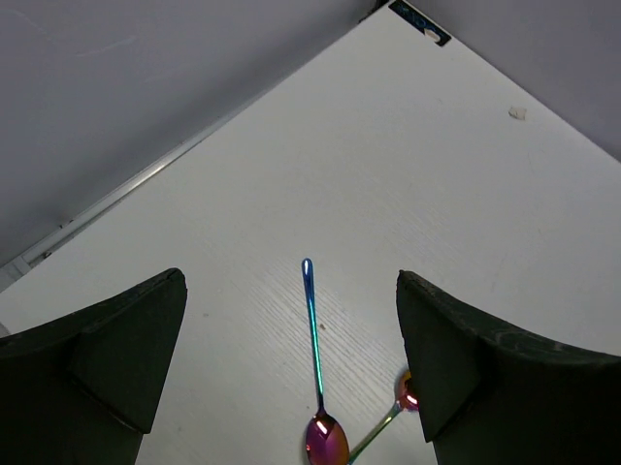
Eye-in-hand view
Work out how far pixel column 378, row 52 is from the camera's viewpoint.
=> 22.1 inches
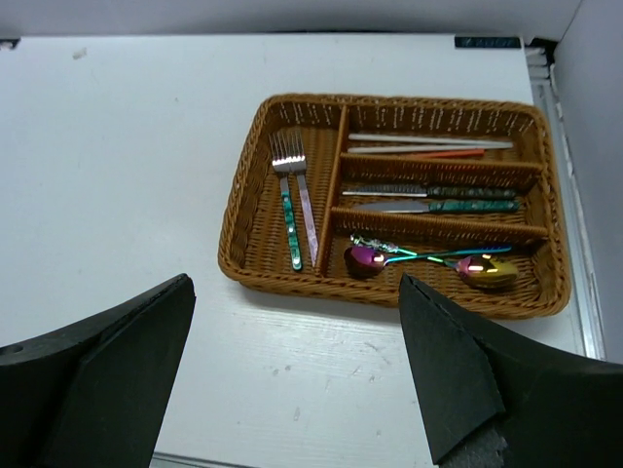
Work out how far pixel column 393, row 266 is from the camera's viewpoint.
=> 19.3 inches
